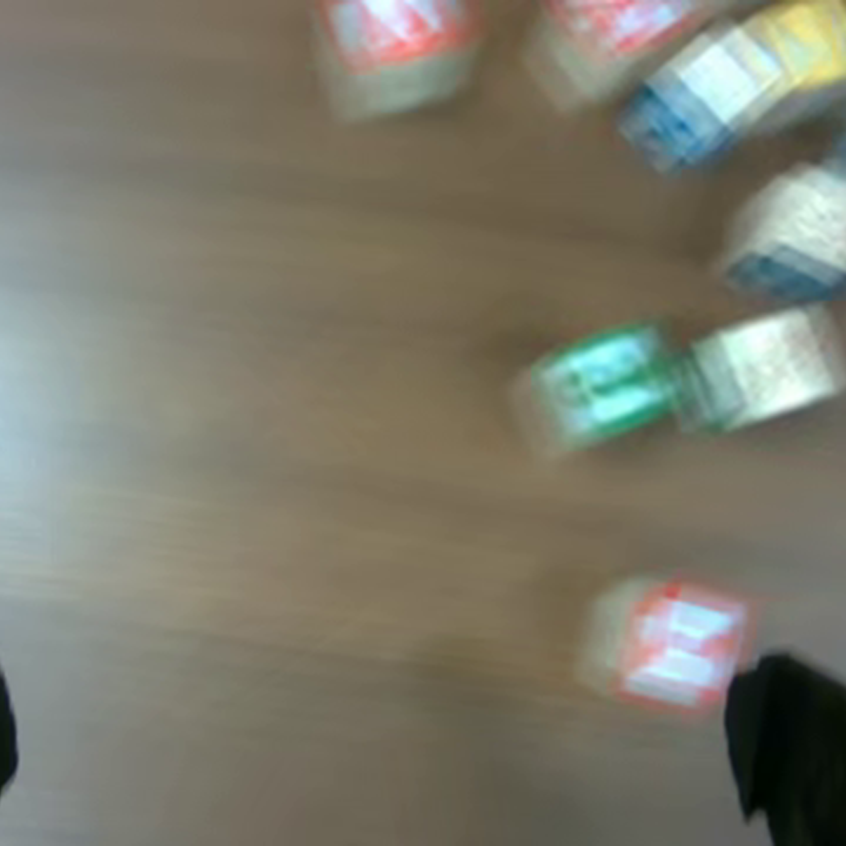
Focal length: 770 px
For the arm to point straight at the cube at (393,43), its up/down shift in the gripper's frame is 7.5 cm up.
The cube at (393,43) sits 23.2 cm from the gripper's fingertips.
